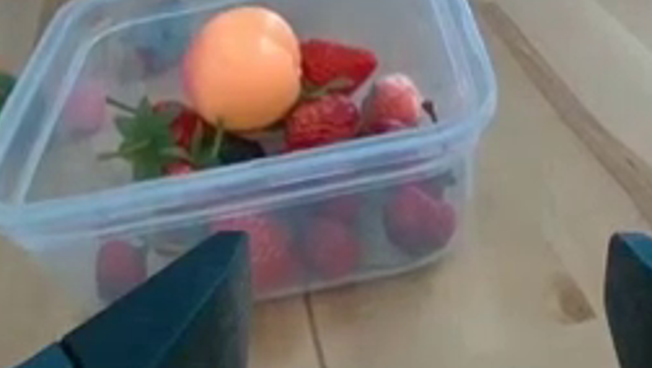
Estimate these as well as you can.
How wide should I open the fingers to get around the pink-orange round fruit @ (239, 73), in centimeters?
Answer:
4.2cm.
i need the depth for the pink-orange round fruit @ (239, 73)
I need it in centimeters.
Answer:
29.8cm.
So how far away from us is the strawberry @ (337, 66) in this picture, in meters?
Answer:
0.318m.
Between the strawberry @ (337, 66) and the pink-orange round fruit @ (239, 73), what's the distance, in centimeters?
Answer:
4.0cm.
